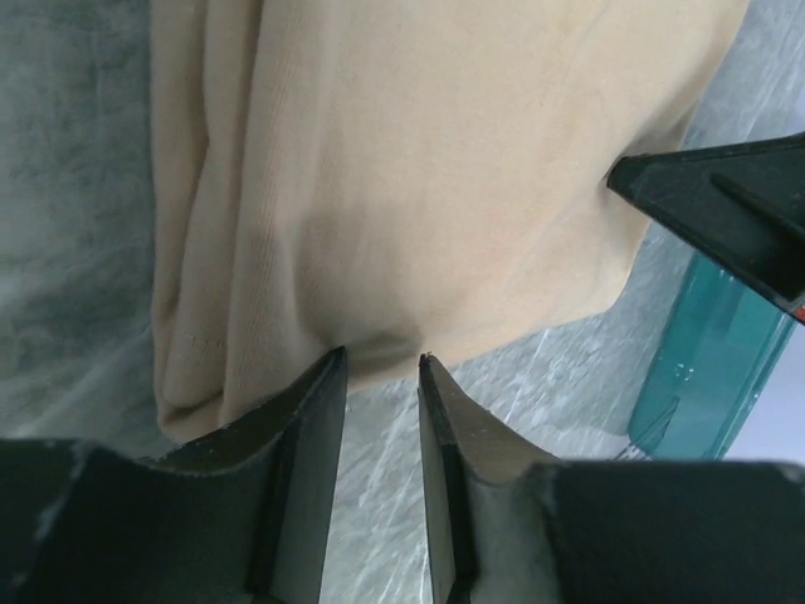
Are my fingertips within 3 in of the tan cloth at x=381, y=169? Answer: Yep
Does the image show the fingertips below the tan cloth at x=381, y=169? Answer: Yep
